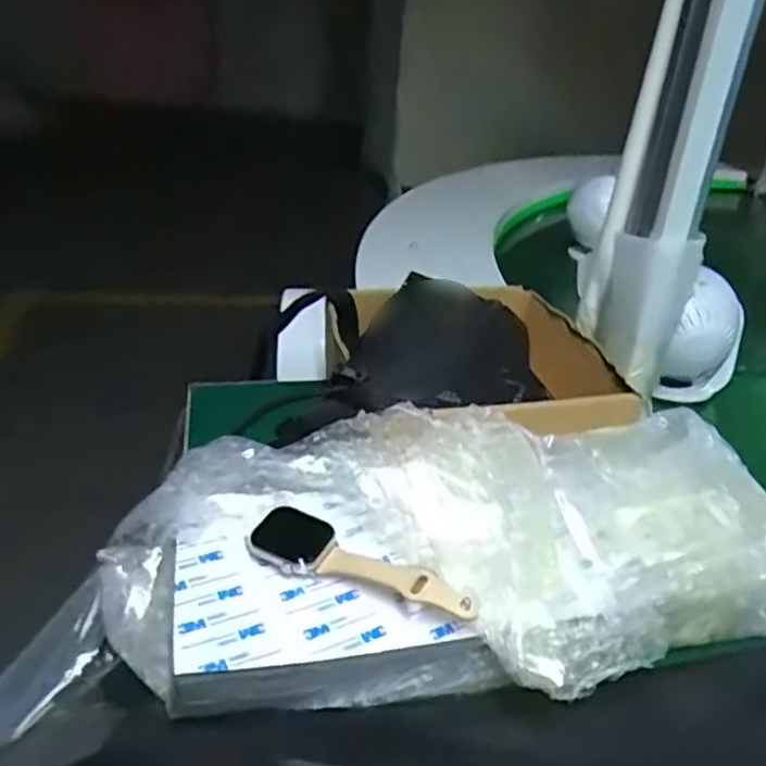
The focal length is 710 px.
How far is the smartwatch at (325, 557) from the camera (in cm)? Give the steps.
Edge pixels: (256, 525), (474, 619)
Real size: about 12.7 cm
Size in pixels = sqrt((474 - 256)^2 + (619 - 525)^2) = 237 px
Depth = focal length * real size / size in pixels = 710 * 12.7 / 237 = 38.0 cm
